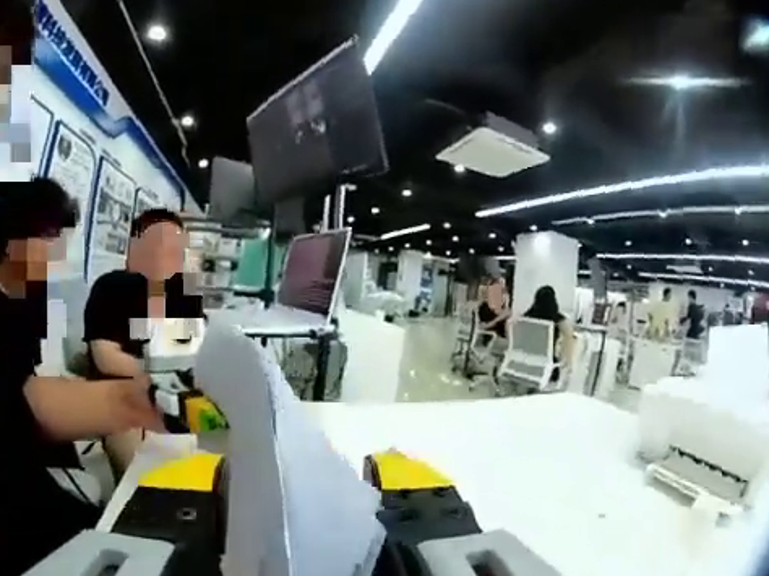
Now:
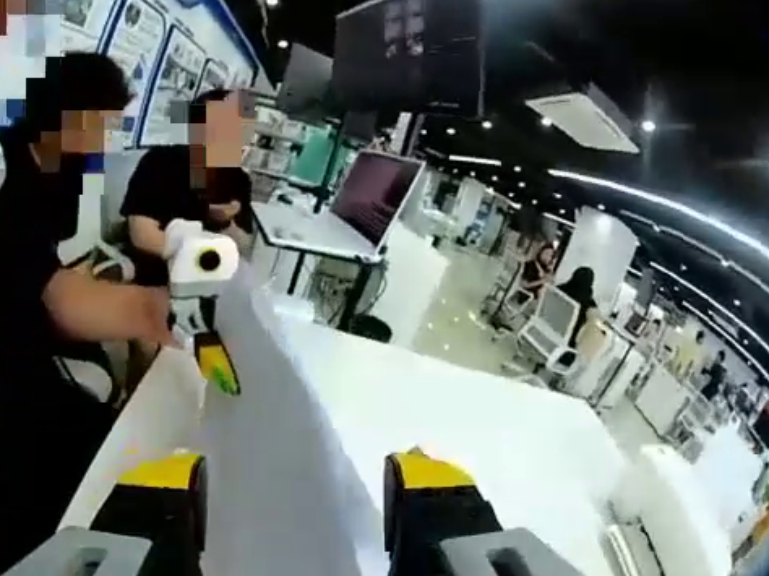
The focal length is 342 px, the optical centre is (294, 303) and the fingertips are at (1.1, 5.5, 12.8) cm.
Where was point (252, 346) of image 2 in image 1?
[232, 383]
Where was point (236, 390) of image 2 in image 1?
[224, 425]
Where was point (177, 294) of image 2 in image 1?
[155, 368]
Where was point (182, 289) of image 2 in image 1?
[159, 364]
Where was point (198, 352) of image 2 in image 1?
[184, 406]
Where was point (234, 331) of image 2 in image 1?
[214, 376]
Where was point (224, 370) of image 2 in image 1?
[210, 410]
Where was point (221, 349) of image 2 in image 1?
[204, 398]
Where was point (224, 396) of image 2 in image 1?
[214, 434]
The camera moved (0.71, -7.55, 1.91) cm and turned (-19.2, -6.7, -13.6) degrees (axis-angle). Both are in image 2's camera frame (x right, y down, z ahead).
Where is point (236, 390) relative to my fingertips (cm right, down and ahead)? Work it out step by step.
In image 1: (224, 425)
Lens distortion: small
Without the rotation = (224, 425) rotated by (19.2, 6.7, 13.6) degrees = (256, 292)
Shift in y = 292 − 390 = -98 px
Pixels from centre = 292 − 303 = -11 px
Depth = (focal length × move down − pixels from centre × move ahead) ÷ shift = (342 × (-7.55) − (-11) × 1.91) ÷ (-98) = (-2582.1 − (-21.01)) ÷ (-98) = -2561.09 ÷ (-98) = 26.1 cm
Right of the camera ≈ -4.6 cm
Down from the camera ≈ 6.9 cm
Offset = (right, down, depth) − fingertips = (-4.6, 6.9, 26.1) − (1.1, 5.5, 12.8) = (-5.7, 1.4, 13.3) cm
If I closed now, would that point be between the fingertips? no
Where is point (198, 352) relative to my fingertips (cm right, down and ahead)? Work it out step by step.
In image 1: (184, 406)
Lens distortion: small
Without the rotation = (184, 406) rotated by (19.2, 6.7, 13.6) degrees = (223, 266)
Shift in y = 266 − 352 = -86 px
Pixels from centre = 266 − 303 = -37 px
Depth = (focal length × move down − pixels from centre × move ahead) ÷ shift = (342 × (-7.55) − (-37) × 1.91) ÷ (-86) = (-2582.1 − (-70.67)) ÷ (-86) = -2511.43 ÷ (-86) = 29.2 cm
Right of the camera ≈ -8.5 cm
Down from the camera ≈ 4.4 cm
Offset = (right, down, depth) − fingertips = (-8.5, 4.4, 29.2) − (1.1, 5.5, 12.8) = (-9.6, -1.1, 16.4) cm
If I closed now, would that point be between the fingertips? no
